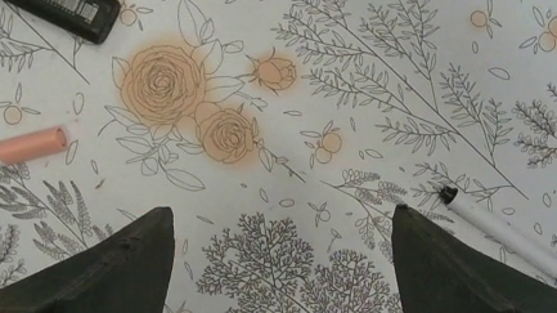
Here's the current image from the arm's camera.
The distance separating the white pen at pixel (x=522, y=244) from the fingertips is sixteen centimetres.
